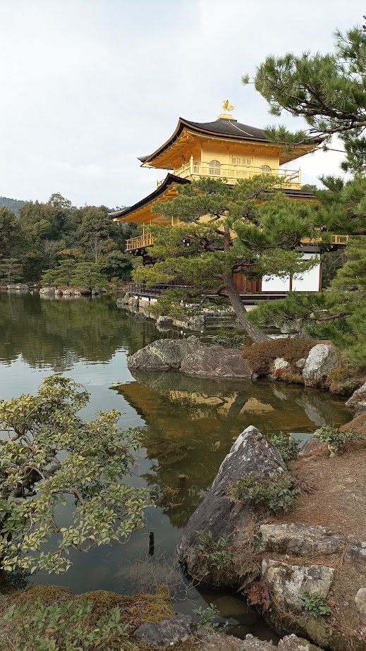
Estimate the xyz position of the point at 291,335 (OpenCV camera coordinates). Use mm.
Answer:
(3162, 287, 12570)

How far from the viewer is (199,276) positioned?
34.1 ft

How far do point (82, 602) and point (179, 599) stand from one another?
2.98 ft

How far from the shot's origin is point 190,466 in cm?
523

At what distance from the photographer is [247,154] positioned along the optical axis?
21.2 meters

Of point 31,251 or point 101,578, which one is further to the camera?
point 31,251

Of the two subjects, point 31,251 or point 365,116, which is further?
point 31,251

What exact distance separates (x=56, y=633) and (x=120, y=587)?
3.57ft

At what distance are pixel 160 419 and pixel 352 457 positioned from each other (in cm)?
335

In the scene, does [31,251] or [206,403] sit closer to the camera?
[206,403]

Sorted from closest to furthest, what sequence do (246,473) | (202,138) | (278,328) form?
1. (246,473)
2. (278,328)
3. (202,138)

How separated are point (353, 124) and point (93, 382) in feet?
22.5

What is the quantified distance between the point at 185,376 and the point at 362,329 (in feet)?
19.2

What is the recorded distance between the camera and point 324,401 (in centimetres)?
801

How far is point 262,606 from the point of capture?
294cm

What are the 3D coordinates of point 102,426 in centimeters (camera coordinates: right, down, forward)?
(-67, 84, 361)

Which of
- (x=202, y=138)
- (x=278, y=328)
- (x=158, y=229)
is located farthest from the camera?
(x=202, y=138)

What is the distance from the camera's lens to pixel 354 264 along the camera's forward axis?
787 centimetres

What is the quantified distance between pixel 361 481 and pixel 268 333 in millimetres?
11125

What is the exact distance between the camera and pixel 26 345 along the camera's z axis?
13.4m

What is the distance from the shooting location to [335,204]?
4.24m

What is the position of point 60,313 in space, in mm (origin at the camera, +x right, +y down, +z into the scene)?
(-6196, -605, 21797)

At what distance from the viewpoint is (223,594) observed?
319 centimetres
